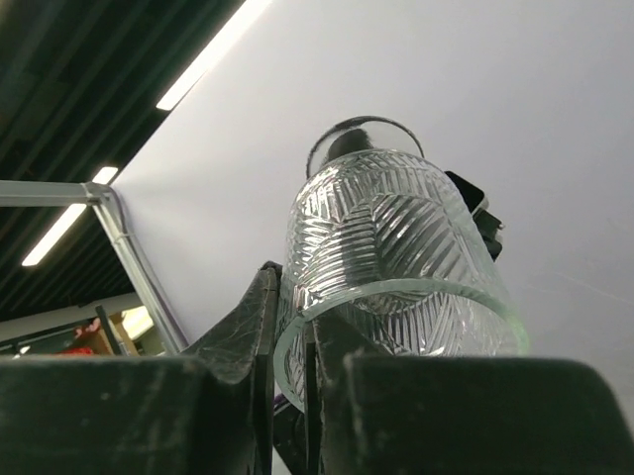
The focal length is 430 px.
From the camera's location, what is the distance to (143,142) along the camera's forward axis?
2.62 meters

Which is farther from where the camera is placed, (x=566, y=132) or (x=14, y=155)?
(x=14, y=155)

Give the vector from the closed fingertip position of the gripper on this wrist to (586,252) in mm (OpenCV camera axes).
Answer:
(304, 0, 328)

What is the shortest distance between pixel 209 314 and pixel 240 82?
1.249ft

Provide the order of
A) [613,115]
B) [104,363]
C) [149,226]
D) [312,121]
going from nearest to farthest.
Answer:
[104,363]
[613,115]
[312,121]
[149,226]

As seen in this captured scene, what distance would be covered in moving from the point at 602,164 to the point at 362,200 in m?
0.44

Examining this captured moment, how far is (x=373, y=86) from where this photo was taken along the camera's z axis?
0.56 metres

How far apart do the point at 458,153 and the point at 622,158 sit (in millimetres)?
164

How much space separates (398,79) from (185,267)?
0.46 metres

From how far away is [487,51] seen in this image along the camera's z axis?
0.50m

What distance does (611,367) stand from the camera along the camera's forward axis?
1.564ft

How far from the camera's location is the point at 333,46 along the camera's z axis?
1.893 ft

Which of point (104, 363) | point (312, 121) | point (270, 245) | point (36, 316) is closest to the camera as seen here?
point (104, 363)

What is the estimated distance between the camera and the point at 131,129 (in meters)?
2.48

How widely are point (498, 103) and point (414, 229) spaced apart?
442 millimetres

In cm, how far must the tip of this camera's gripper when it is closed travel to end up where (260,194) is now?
51.8

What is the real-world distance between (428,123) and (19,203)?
642 mm

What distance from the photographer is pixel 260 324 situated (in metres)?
0.10

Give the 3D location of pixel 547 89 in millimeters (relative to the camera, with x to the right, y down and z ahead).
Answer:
(252, -163, 478)

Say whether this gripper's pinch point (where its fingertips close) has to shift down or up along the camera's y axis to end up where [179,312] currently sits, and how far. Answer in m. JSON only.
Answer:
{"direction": "down", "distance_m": 0.116}

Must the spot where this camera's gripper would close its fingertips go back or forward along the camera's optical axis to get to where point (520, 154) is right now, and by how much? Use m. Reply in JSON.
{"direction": "forward", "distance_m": 0.347}

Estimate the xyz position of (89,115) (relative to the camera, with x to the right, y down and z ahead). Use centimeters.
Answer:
(-119.1, -64.0, 218.2)

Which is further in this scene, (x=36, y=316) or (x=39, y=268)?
(x=36, y=316)

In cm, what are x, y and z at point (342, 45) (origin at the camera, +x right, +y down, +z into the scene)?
(3.3, -25.7, 57.1)

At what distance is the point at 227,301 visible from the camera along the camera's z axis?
702 millimetres

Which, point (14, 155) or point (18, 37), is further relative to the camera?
point (14, 155)

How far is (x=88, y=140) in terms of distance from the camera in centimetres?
237.3
